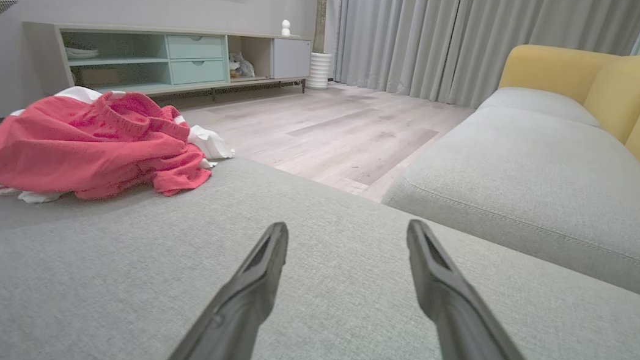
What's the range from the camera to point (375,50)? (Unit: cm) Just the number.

371.8

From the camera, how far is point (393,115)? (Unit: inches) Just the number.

102.5

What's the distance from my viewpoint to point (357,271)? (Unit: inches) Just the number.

9.8

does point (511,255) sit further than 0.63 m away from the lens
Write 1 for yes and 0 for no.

0

